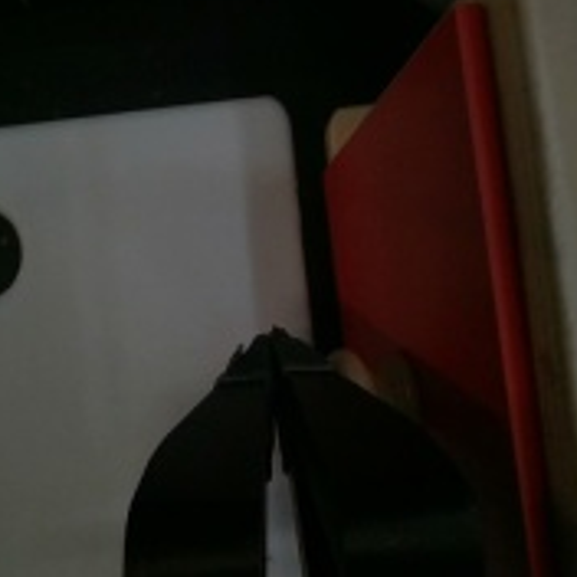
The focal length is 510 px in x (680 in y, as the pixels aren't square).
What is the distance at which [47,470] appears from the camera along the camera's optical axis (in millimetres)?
161

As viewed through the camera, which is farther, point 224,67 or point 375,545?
point 224,67

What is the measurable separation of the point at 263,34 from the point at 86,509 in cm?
13.8

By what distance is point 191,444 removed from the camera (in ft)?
0.284

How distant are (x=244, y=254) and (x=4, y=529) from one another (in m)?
0.104

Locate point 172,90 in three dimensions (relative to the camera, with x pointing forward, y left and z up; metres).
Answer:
(0.178, 0.041, 0.052)

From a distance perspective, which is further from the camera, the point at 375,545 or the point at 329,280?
the point at 329,280

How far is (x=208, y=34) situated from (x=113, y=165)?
49 millimetres

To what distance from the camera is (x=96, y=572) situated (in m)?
0.163

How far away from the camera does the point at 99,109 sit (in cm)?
17.0

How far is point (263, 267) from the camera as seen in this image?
0.182 metres

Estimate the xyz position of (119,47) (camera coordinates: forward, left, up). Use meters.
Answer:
(0.173, 0.058, 0.062)

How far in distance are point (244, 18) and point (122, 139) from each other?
55 millimetres

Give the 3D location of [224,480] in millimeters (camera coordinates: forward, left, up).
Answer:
(78, 10, -22)

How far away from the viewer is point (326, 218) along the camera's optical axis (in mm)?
187

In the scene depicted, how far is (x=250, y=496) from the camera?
74mm

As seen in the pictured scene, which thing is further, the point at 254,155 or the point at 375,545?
the point at 254,155

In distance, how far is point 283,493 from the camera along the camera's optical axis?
0.577 feet

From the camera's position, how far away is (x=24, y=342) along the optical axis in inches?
6.34

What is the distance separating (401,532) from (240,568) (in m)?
0.022

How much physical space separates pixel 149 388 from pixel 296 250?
0.063 metres
